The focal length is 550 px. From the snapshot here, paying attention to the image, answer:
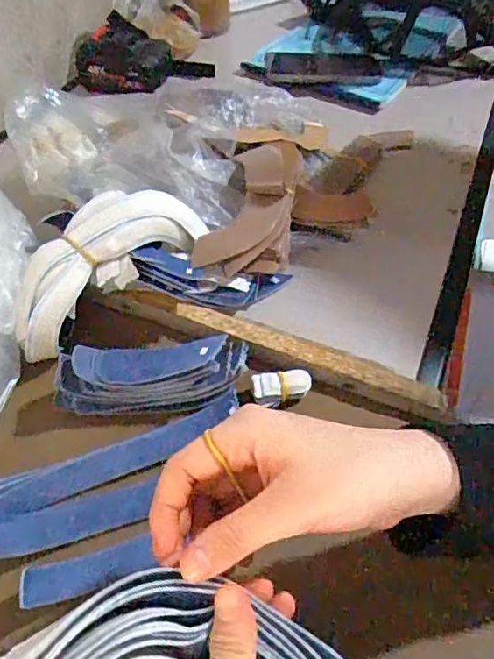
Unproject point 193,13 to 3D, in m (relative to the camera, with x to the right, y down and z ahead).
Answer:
(-0.081, -0.480, 0.794)

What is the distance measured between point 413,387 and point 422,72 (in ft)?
1.687

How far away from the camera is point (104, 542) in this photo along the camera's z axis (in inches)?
14.35

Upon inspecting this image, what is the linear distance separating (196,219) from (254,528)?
0.967 ft

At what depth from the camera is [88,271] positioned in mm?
427

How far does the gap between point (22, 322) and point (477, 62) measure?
0.679 m

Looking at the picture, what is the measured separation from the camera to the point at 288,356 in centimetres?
43.3

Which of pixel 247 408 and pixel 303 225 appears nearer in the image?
pixel 247 408

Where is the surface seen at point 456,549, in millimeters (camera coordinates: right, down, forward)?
(129, 134, 361)

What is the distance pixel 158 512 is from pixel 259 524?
0.047 meters

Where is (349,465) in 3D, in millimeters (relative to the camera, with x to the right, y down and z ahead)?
(47, 62, 264)

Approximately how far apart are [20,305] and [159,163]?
174 millimetres

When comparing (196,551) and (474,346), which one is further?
(474,346)

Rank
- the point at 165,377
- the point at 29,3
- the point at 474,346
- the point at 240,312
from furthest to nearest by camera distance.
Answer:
the point at 29,3 → the point at 474,346 → the point at 240,312 → the point at 165,377

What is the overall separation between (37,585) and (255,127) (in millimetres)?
463

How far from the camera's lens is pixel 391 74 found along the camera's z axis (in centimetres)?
72.4

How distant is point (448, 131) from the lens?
0.652 meters

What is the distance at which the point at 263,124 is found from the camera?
1.965ft

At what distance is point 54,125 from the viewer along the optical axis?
1.747 feet

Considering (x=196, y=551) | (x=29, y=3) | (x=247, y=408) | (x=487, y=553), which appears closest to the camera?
(x=196, y=551)

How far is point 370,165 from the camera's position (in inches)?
23.22

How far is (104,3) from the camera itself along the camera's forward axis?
0.735 m

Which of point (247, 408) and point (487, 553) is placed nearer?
point (247, 408)
